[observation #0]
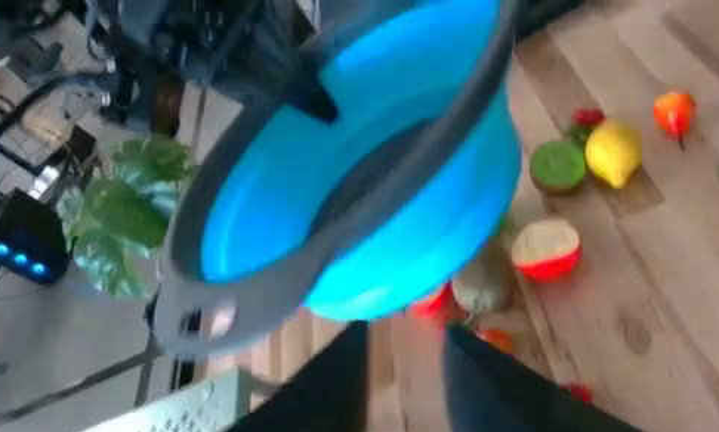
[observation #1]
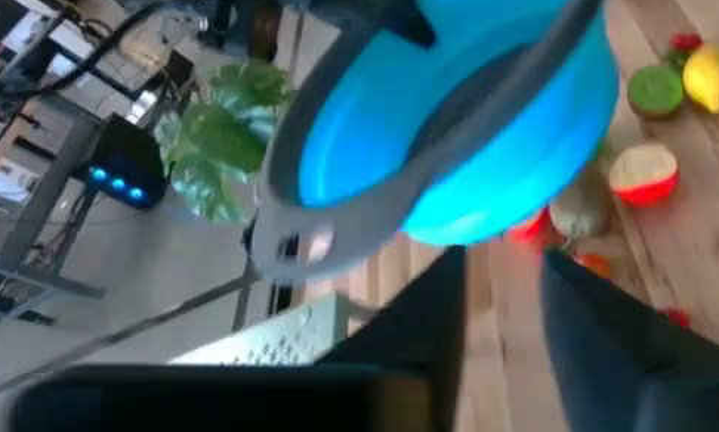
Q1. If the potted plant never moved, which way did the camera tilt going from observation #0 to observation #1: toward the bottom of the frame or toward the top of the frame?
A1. toward the bottom of the frame

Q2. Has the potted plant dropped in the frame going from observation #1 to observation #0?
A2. yes

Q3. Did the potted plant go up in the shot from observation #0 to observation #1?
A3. yes

